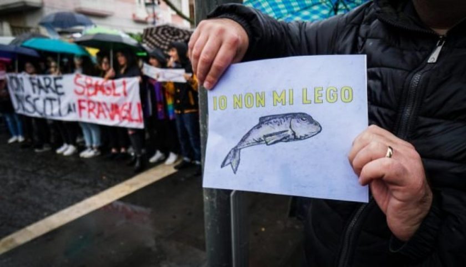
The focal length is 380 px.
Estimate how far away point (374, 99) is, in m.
1.549
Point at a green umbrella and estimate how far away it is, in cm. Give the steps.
Pixel: (55, 46)
Edges: (23, 43), (88, 53)
Size in the image = √((88 - 23)² + (53 - 43)²) = 66 px
Actual size ≈ 80.8 cm
Depth = focal length × actual size / size in the image = 380 × 80.8 / 66 = 465.2 cm
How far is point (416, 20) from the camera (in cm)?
149.7
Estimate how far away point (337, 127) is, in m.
1.452
